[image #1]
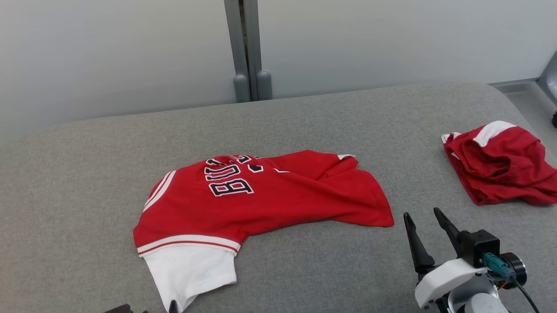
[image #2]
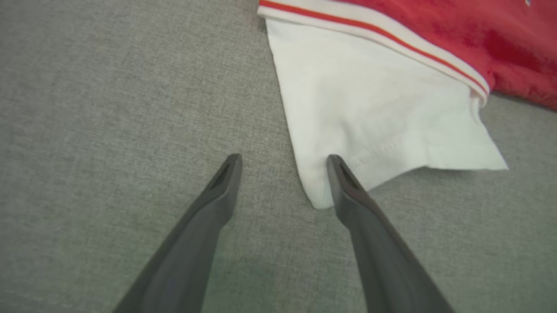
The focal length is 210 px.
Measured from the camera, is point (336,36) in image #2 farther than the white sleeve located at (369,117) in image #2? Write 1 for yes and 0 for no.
1

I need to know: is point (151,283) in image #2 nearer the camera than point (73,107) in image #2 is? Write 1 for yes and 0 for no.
1

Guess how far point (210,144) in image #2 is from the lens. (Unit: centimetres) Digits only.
10.4

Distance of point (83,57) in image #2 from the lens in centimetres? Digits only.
10.4

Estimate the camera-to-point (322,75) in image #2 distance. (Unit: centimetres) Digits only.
12.2

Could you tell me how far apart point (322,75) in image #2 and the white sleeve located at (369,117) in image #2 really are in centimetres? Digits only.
3.7

